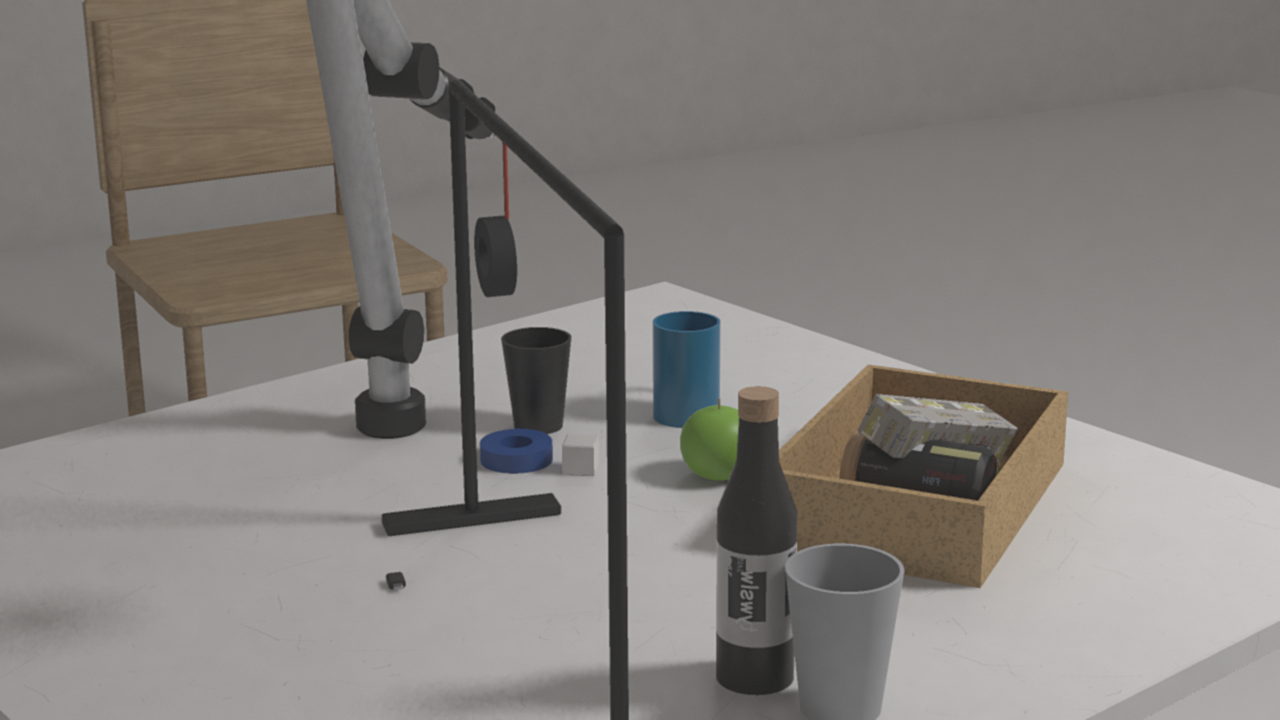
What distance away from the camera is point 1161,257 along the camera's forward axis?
15.623ft

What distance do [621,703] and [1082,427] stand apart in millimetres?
834

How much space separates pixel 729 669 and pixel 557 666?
13.8 centimetres

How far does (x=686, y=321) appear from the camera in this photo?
2079 millimetres

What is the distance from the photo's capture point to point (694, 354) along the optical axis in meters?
2.022

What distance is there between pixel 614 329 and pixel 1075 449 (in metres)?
0.842

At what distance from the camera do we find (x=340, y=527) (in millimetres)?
1819

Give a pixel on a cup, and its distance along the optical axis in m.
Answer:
[537, 376], 2.004 m

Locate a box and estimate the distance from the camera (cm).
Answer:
(933, 422), 178.5 cm

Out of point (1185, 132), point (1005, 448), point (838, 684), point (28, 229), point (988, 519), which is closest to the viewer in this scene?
point (838, 684)

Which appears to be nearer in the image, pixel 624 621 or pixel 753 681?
pixel 624 621

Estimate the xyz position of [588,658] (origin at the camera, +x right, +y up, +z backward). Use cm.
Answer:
(-4.0, -23.3, -157.7)

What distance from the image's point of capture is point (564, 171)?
5.548 meters

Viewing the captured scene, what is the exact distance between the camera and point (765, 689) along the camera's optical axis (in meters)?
1.518

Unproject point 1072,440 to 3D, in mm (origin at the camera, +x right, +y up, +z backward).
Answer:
(430, -80, -2008)

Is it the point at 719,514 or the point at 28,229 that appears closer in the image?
the point at 719,514

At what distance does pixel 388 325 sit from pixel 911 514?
1.919 feet

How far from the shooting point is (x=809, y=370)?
7.253 ft

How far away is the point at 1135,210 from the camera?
5.167 metres
